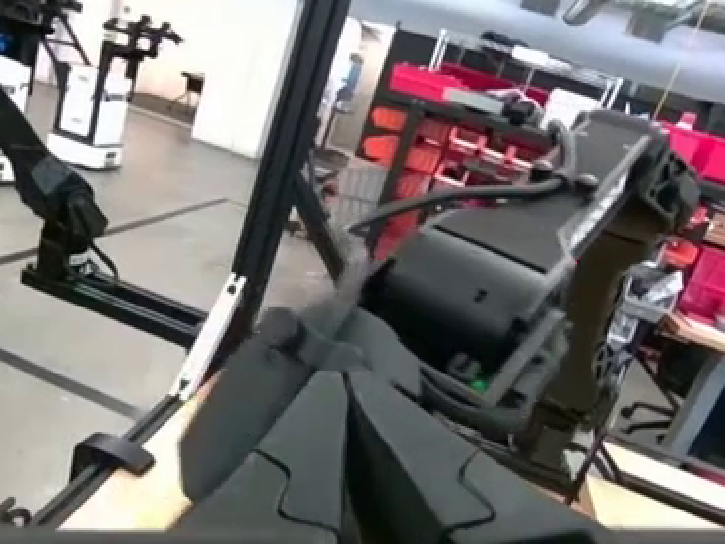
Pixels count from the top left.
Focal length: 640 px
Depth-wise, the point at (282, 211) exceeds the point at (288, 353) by four hundred sixty millimetres.
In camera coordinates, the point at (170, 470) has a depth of four hundred ninety-nine millimetres.
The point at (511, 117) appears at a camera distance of two thousand one hundred sixteen millimetres.
